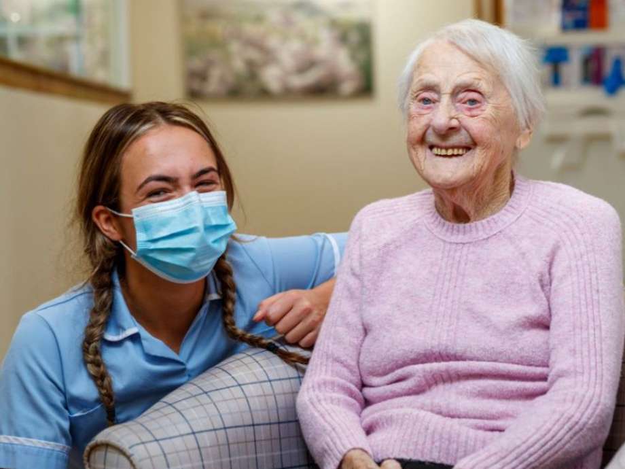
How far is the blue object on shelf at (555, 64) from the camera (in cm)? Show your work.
Endpoints: (555, 46), (555, 86)
Physical span ≈ 20.5 cm
Span in the image = 86 − 46 = 40 px
Focal length ≈ 940 px
Distance = focal length × physical span ÷ span in the image = 940 × 20.5 ÷ 40 = 481.8 cm
